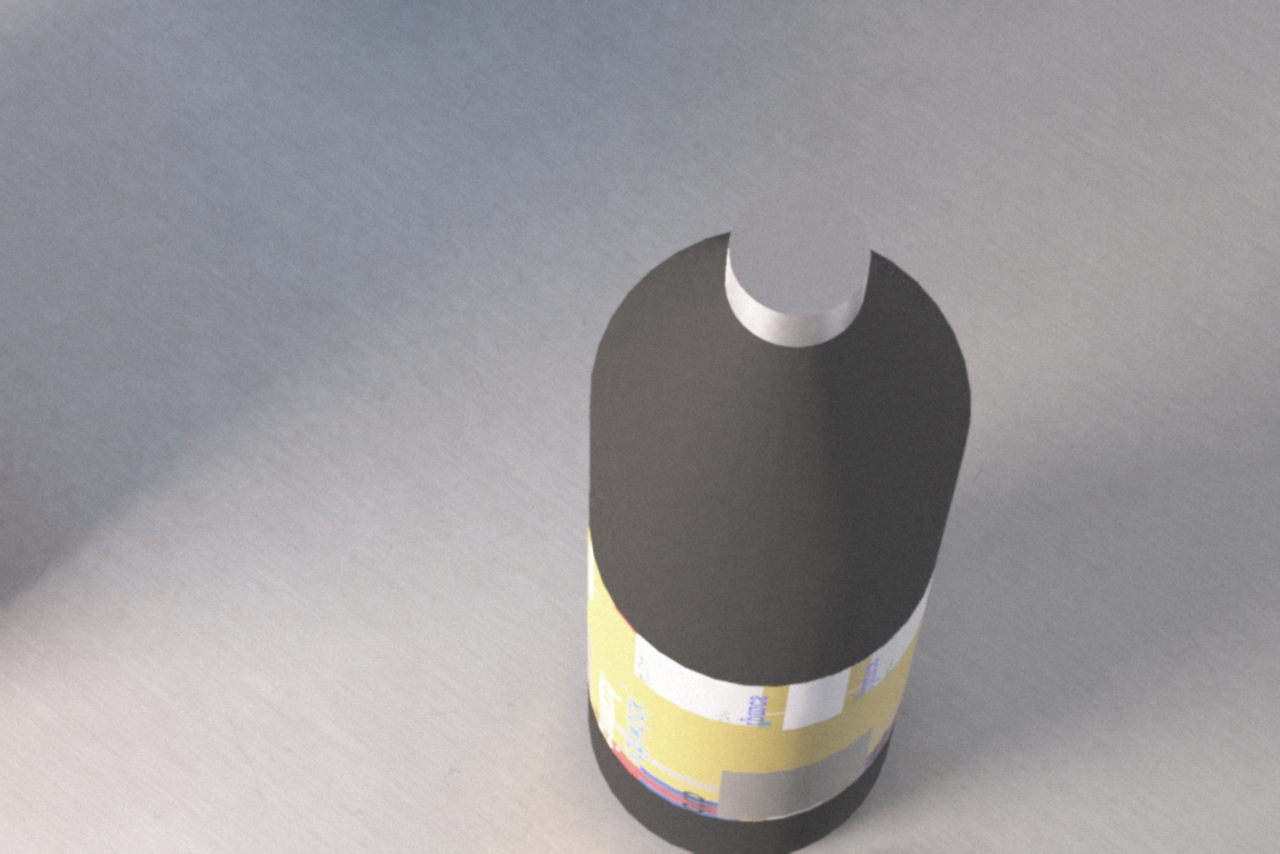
Range to the bottle near (764, 524)?
80.8 cm
Range to the spot at pixel (1143, 174)?
111.8 cm
Range to the spot at pixel (245, 202)?
111.0 cm
